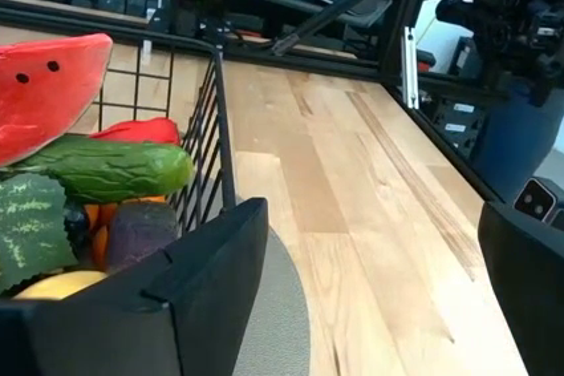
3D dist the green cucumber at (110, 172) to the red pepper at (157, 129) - 4 in
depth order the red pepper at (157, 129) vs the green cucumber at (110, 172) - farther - the red pepper
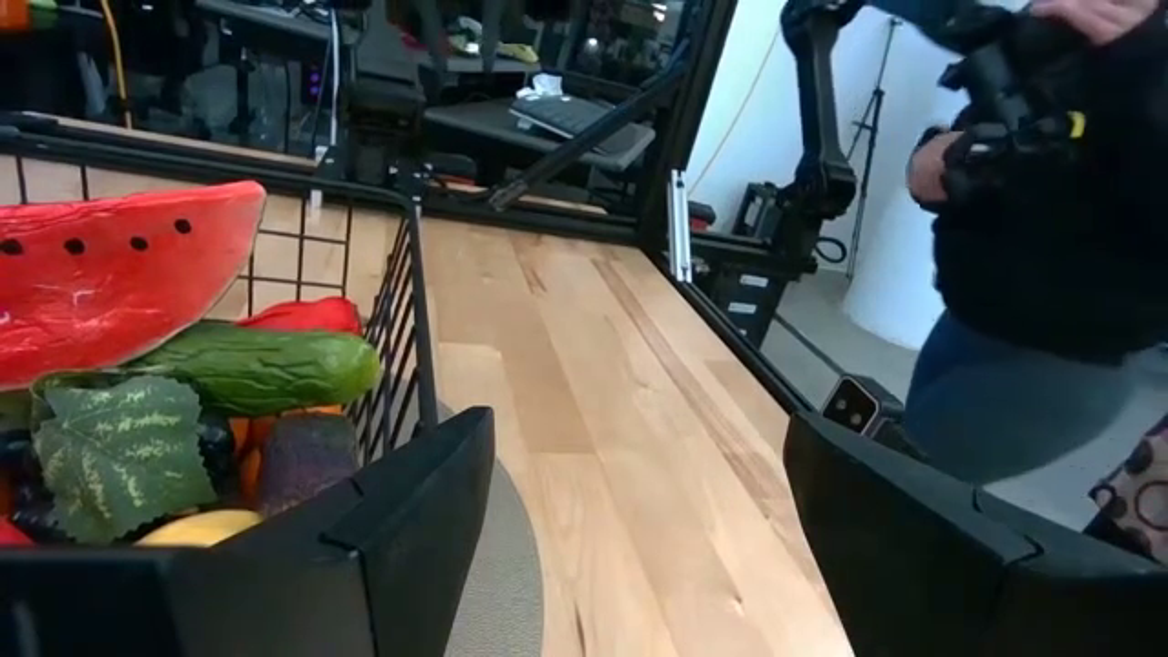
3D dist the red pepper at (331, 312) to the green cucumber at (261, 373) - 4 in
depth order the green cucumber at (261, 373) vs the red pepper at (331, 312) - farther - the red pepper
